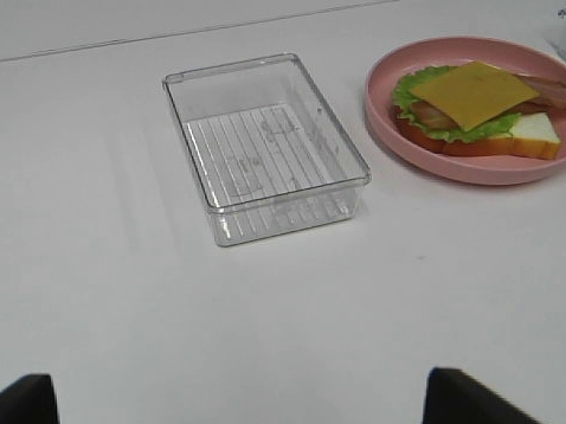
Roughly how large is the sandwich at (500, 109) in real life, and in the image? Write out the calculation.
True span ~ 15.5 cm
Edge pixels: (394, 105), (563, 112)
Span in pixels = sqrt((563 - 394)**2 + (112 - 105)**2) = 169 px
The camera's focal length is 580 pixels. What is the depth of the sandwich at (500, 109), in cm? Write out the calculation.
Distance from the camera = focal length * true span / span in pixels = 580 * 15.5 / 169 = 53.2 cm
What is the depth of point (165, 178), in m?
0.529
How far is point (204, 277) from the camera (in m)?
0.454
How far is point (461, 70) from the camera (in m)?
0.569
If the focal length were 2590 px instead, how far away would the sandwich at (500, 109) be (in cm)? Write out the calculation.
Distance from the camera = focal length * true span / span in pixels = 2590 * 15.5 / 169 = 237.5 cm
